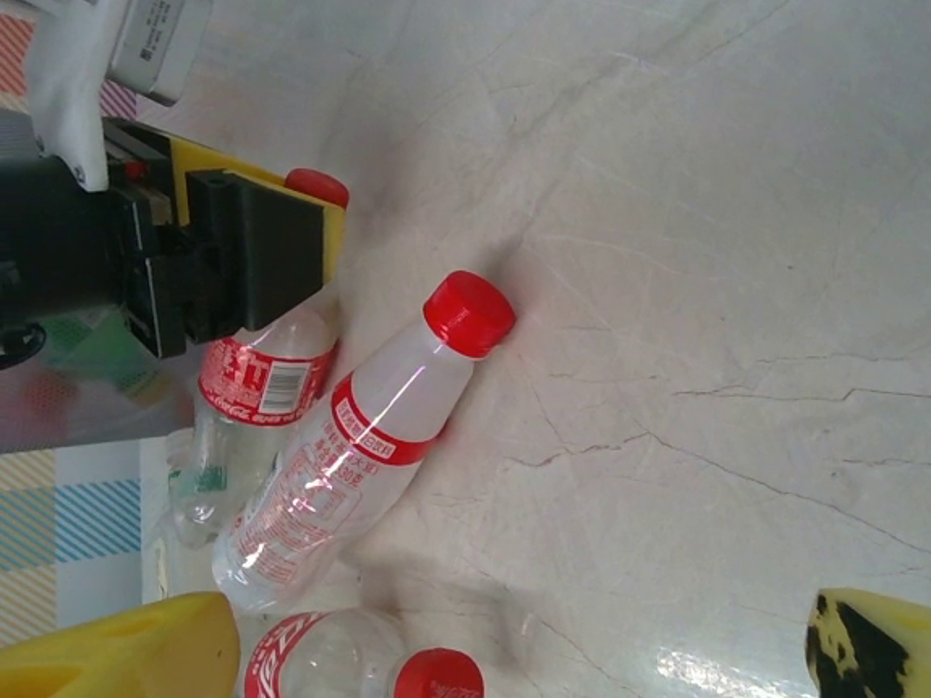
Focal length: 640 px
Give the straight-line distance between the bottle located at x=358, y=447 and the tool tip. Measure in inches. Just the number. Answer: 6.8
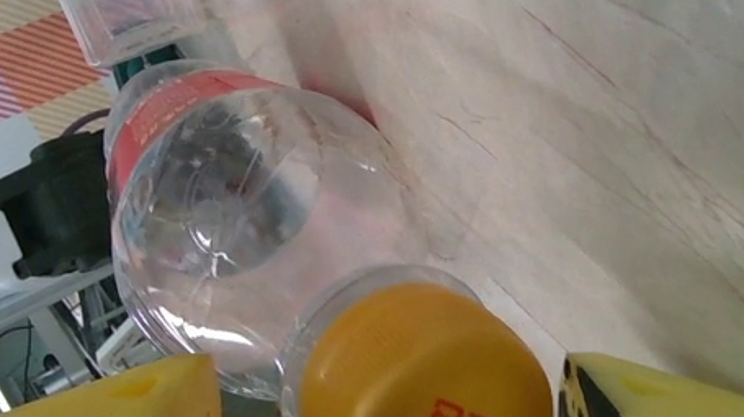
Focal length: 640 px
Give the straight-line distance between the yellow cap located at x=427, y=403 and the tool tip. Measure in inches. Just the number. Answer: 0.9
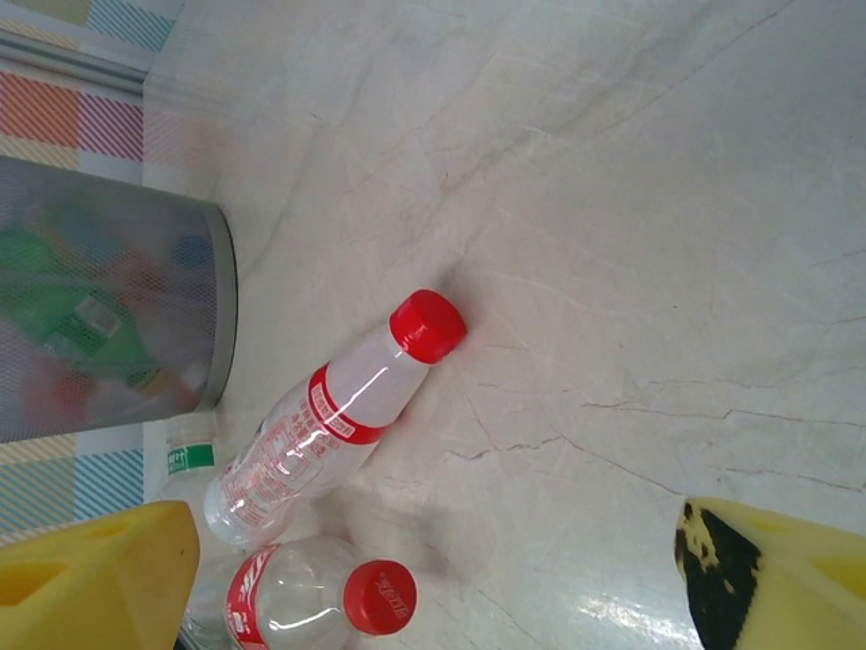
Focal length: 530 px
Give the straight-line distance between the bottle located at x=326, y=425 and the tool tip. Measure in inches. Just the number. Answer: 6.6
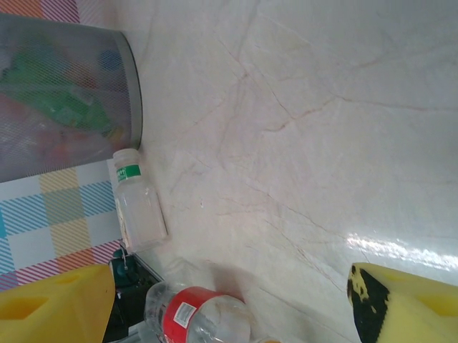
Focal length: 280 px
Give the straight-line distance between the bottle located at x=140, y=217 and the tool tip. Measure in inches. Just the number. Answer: 13.8
